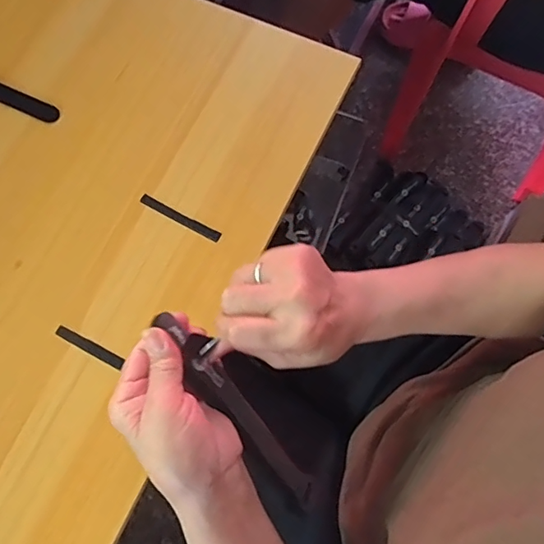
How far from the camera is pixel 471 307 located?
1.279 feet

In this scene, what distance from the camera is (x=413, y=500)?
1.192 ft

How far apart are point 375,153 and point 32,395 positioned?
2.963 ft

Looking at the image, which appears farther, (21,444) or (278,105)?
(278,105)

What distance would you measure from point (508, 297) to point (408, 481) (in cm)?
16.5

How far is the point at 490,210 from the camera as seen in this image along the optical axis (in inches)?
42.43

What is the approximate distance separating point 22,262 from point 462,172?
3.115ft

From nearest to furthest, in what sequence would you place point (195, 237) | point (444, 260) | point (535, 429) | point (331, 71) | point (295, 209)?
point (535, 429) → point (444, 260) → point (195, 237) → point (331, 71) → point (295, 209)

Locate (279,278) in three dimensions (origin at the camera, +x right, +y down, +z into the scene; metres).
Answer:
(0.005, 0.004, 0.321)

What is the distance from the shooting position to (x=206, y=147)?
0.475m

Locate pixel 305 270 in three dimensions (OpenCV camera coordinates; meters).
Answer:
(0.022, -0.001, 0.325)

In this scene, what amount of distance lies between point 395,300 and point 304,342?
0.105m

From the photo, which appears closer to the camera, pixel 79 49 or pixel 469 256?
pixel 469 256

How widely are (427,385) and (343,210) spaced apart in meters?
0.606

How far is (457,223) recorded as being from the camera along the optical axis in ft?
3.384

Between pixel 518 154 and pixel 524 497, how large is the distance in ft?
3.328

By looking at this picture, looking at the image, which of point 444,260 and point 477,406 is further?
point 444,260

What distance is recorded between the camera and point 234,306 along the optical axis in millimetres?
325

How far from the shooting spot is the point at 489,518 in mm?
288

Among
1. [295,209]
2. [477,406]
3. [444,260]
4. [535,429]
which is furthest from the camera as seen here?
[295,209]

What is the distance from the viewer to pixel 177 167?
18.56 inches

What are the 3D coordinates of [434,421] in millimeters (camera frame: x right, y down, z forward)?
(138, 127, 420)

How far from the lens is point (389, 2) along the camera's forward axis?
117.6 cm
